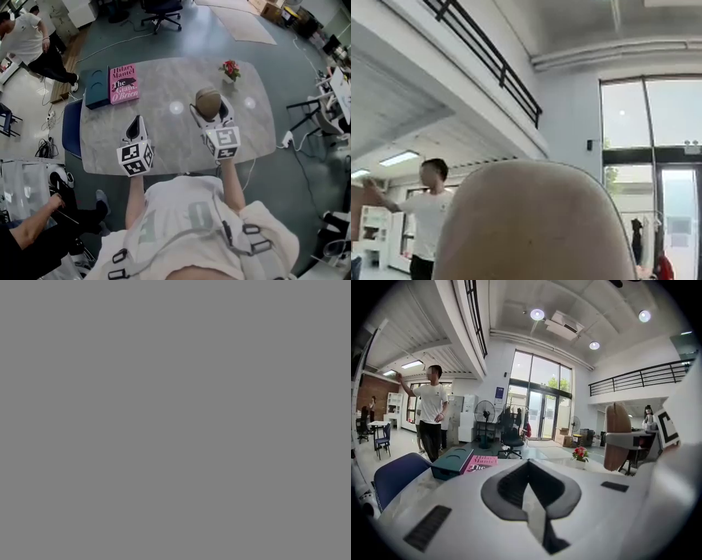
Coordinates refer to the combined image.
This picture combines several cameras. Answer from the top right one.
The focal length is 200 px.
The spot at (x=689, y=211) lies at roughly 2.59 meters from the camera.
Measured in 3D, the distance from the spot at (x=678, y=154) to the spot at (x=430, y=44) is 3.88 meters.
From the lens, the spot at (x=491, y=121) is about 2.49 meters away.
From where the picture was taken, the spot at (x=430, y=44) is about 1.78 meters away.
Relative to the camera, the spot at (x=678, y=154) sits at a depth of 3.09 meters.
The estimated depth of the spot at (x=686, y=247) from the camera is 2.32 meters.
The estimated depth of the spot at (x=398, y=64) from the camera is 1.60 meters.
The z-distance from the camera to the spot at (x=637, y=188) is 3.11 meters.
